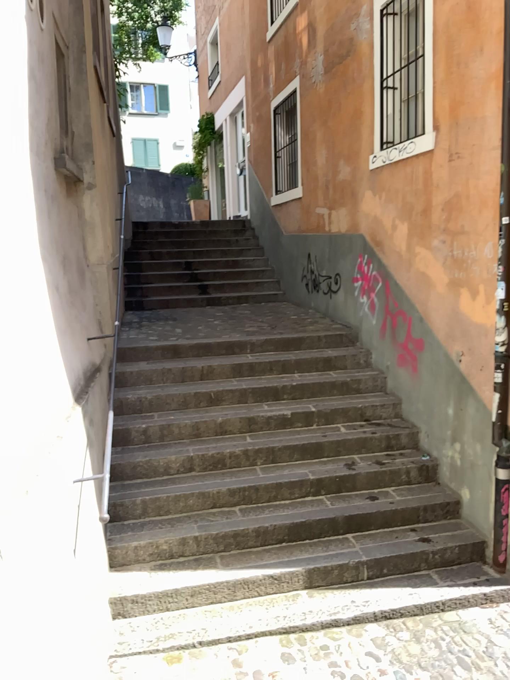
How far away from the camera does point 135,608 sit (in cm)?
346

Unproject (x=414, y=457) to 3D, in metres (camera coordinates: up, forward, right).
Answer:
(-0.96, 4.58, 1.28)

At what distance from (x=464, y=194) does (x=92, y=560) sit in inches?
132

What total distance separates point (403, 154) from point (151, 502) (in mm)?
3458

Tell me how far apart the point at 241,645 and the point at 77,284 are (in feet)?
9.39

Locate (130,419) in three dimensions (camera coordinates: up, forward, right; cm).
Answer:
(-67, 465, -103)

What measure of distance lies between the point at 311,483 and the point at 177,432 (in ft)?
3.71

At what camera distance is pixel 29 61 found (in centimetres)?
302

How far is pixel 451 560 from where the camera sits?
396 cm

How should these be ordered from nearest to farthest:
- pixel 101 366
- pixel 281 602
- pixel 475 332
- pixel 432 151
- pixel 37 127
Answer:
pixel 37 127 → pixel 281 602 → pixel 475 332 → pixel 432 151 → pixel 101 366

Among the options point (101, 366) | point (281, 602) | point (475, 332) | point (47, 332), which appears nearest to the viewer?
point (47, 332)

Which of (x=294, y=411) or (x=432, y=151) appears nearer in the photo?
(x=432, y=151)

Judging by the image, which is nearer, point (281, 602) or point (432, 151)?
point (281, 602)

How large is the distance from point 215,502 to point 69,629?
1.76 meters

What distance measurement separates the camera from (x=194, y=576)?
361cm

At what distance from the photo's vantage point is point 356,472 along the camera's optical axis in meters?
4.42

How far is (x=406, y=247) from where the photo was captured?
15.8 feet

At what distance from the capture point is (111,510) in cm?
398

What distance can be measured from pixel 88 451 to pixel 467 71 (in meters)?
3.60

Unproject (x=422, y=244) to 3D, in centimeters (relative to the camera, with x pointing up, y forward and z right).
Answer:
(75, 457, 134)

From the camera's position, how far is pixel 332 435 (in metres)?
4.70

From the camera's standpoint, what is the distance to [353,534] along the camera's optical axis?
4031mm

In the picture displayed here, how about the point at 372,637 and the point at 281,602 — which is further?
the point at 281,602
